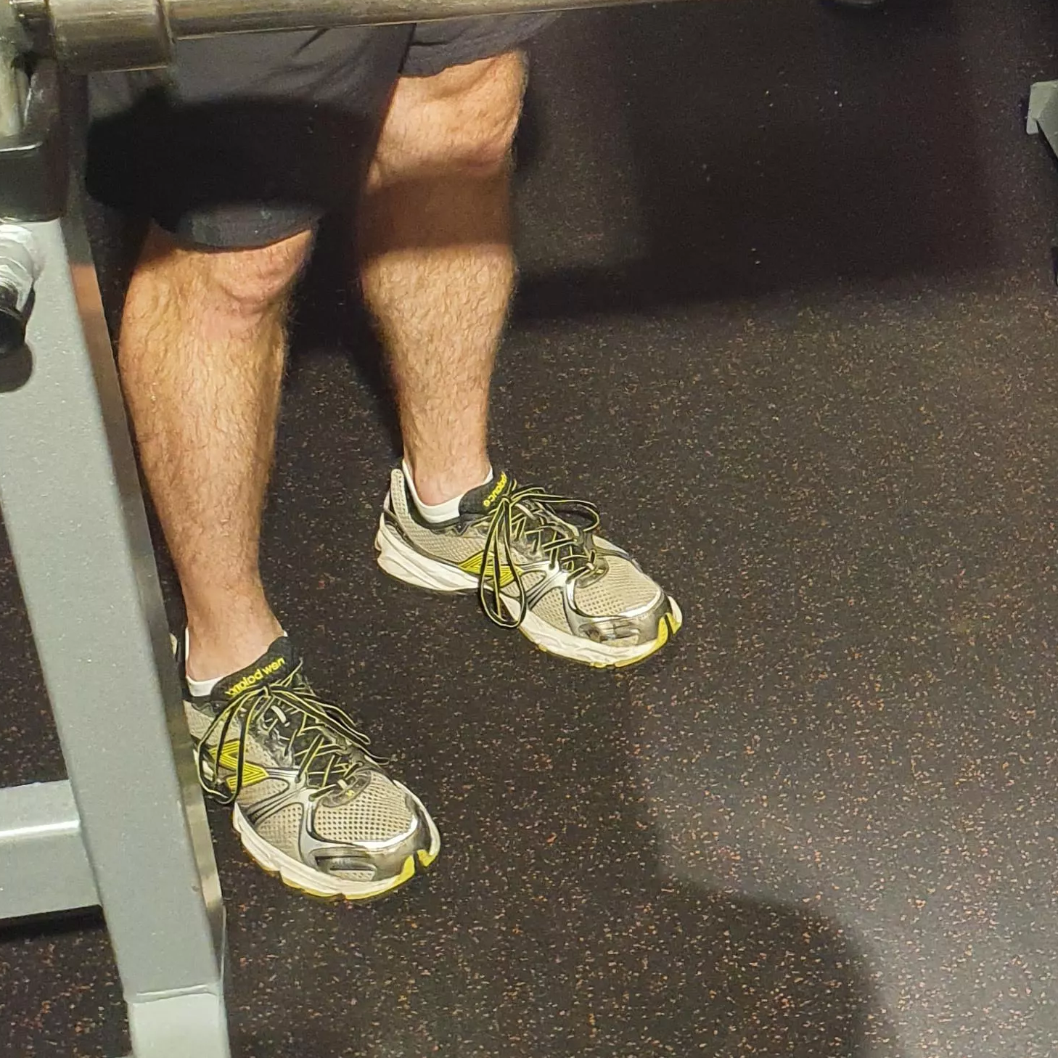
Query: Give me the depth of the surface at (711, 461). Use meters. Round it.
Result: 2.7 meters
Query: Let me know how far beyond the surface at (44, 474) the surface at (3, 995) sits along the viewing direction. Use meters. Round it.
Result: 0.6 meters
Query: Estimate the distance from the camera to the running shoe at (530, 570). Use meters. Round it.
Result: 2.5 meters
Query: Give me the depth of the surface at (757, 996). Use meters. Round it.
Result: 2.2 meters
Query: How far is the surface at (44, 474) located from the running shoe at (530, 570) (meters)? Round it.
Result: 0.9 meters
